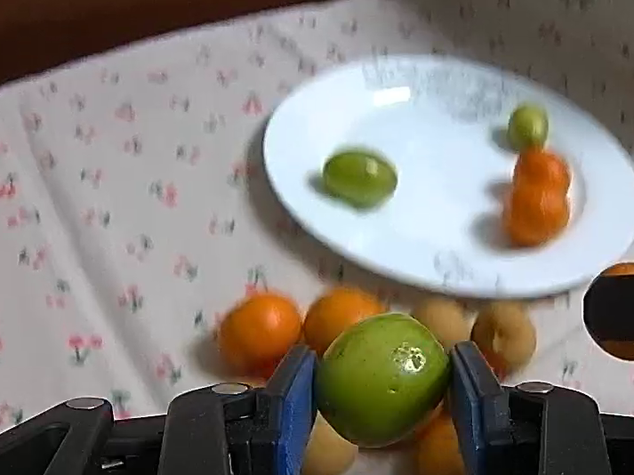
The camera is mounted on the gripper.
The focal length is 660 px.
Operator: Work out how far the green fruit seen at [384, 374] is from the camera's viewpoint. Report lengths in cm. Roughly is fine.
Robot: That's 14 centimeters.
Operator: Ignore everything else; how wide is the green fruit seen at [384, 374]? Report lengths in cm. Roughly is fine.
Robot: 3 centimeters or so.
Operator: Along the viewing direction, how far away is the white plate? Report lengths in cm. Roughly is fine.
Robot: Maybe 40 centimeters.
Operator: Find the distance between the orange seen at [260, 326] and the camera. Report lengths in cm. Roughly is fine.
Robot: It's roughly 24 centimeters from the lens.
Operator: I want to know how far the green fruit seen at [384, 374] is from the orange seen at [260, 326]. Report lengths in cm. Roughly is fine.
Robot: Somewhere around 11 centimeters.
